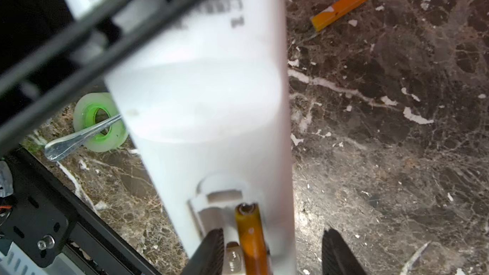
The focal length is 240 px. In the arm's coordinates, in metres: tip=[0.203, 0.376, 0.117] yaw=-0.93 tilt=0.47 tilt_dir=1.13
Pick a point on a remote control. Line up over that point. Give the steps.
Remote control: at (214, 107)
Where the gripper would land: (268, 242)
Error right in the image: about -0.008 m
Error up in the image: about 0.052 m
Image right, in the arm's axes = (cos(yaw), sin(yaw)) = (cos(-0.93), sin(-0.93)) = (0.598, -0.802)
Image up, in the arm's axes = (-sin(yaw), cos(yaw)) = (0.802, 0.598)
Move = error right * image right + error up * image up = -0.008 * (0.598, -0.802) + 0.052 * (0.802, 0.598) = (0.037, 0.038) m
Target = tip + move = (0.203, 0.376) + (0.037, 0.038) = (0.240, 0.414) m
Length of the move = sqrt(0.037^2 + 0.038^2) = 0.053 m
Lined up before moving (within 0.02 m)? 0.053 >= 0.02, so no
